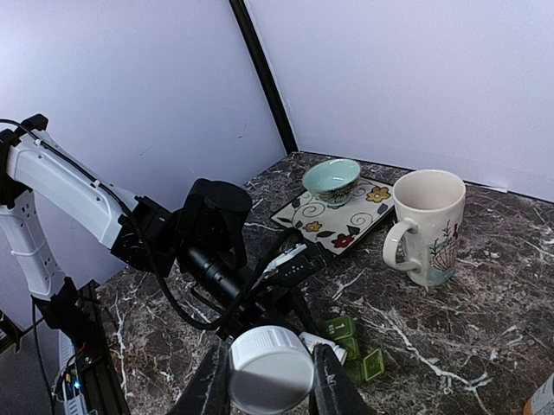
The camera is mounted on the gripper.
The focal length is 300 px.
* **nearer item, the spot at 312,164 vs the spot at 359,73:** spot at 359,73
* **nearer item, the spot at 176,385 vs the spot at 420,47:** spot at 176,385
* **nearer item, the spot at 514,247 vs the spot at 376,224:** spot at 514,247
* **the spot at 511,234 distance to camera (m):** 0.36
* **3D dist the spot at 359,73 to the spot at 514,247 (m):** 0.48
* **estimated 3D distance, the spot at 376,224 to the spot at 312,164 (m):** 0.36
